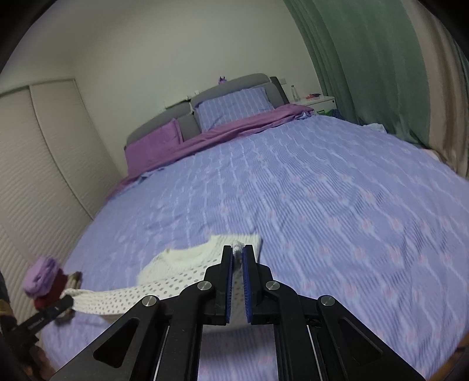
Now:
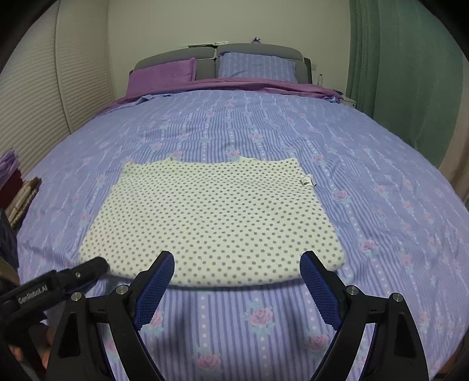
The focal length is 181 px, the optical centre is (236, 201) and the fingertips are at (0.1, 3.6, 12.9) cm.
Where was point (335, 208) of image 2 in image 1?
[282, 260]
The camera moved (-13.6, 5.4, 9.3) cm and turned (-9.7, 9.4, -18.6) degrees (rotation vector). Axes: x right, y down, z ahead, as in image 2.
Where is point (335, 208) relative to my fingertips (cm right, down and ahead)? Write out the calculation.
Same point in image 1: (282, 260)
Lens distortion: too large to triangulate
Estimated depth ~ 21.6 cm
Right of the camera ~ 13.3 cm
Down from the camera ~ 1.0 cm
Offset = (right, down, depth) - fingertips = (13.3, 1.0, 21.6) - (0.1, 3.6, 12.9) = (13.2, -2.6, 8.7) cm
Between the fingers? no
